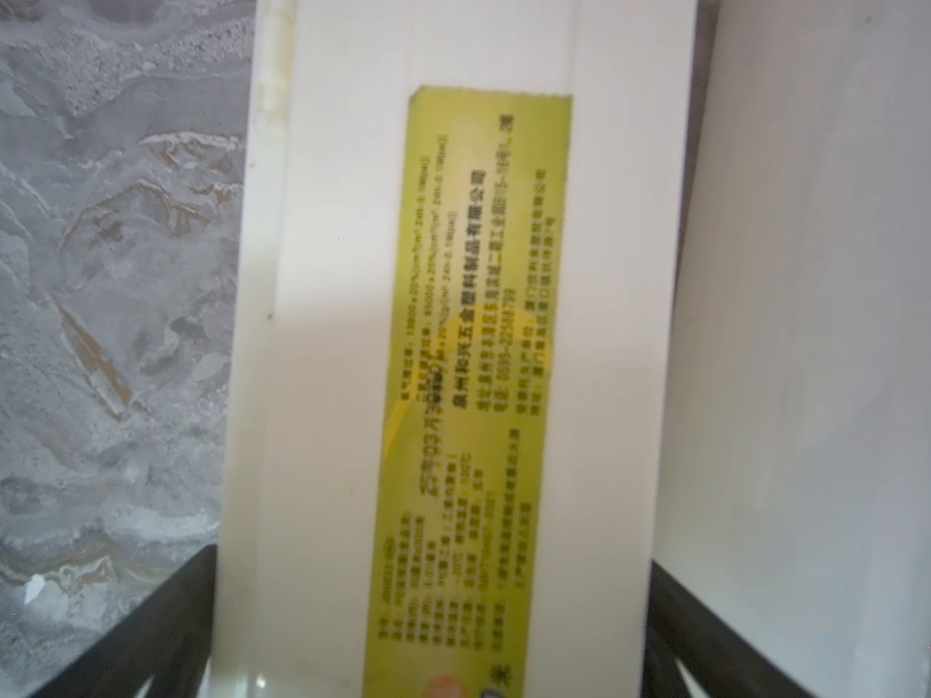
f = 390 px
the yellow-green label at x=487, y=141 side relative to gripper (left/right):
Right.
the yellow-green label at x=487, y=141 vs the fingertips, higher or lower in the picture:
Higher.
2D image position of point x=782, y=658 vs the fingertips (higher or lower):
Lower.
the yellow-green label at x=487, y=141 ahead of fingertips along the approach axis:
15 mm.
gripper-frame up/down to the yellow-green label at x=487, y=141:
87 mm up.
